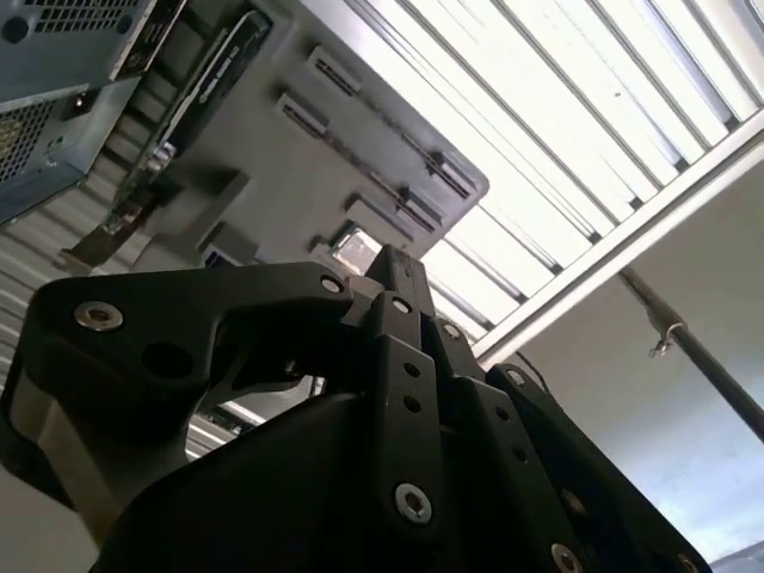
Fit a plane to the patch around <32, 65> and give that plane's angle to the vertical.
Approx. 1°
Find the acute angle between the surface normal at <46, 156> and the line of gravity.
Approx. 87°
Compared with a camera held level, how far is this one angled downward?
Approx. 59°
